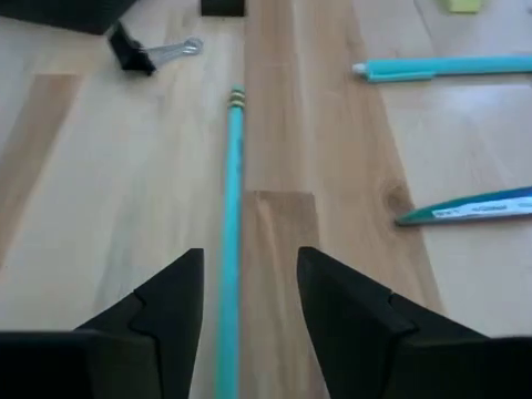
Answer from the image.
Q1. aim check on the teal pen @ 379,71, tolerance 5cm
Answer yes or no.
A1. no

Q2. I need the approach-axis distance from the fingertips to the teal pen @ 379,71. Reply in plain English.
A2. In the pointing direction, the distance still to close between the jaws and the teal pen @ 379,71 is 123mm.

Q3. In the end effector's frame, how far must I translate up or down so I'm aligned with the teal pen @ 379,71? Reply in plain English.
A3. The TCP, moving up or down in the gripper's frame to center on the teal pen @ 379,71, needs to go 56mm up.

